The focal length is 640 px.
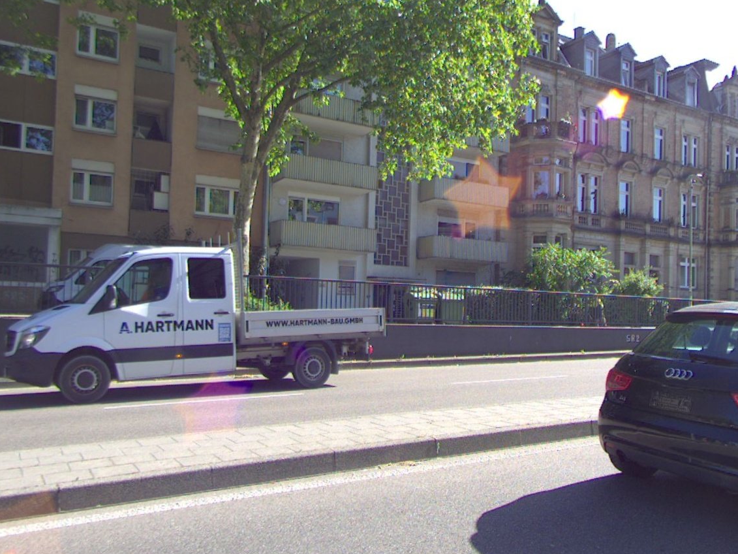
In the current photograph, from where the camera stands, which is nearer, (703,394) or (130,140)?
(703,394)

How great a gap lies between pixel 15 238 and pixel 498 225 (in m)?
23.0

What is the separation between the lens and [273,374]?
490 inches

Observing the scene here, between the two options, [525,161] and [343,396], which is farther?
[525,161]

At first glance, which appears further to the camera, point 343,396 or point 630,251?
point 630,251

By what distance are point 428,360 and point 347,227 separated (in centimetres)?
1408

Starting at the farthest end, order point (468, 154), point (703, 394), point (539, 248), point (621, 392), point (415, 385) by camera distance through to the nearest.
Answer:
1. point (468, 154)
2. point (539, 248)
3. point (415, 385)
4. point (621, 392)
5. point (703, 394)

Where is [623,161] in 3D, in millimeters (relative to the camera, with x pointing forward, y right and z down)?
(40402, 16076, -6964)

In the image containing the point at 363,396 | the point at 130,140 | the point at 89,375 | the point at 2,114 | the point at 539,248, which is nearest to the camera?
the point at 363,396

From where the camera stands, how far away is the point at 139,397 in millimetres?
9412

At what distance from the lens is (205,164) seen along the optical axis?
89.2 feet

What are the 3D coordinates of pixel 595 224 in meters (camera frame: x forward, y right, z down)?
(38.90, 13.78, -3.05)

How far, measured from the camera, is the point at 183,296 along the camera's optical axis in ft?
34.0

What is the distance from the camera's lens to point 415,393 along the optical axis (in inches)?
380

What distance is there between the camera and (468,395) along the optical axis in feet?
30.8

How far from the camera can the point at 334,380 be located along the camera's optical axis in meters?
11.3

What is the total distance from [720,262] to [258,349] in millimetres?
42844

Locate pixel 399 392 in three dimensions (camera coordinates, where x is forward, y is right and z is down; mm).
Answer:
(9600, 465, 1667)

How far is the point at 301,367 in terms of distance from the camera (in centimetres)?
1299

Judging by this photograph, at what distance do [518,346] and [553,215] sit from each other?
1767 cm

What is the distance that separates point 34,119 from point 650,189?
3563cm

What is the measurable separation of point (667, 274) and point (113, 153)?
34.2 metres

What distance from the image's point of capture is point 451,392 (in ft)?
31.6
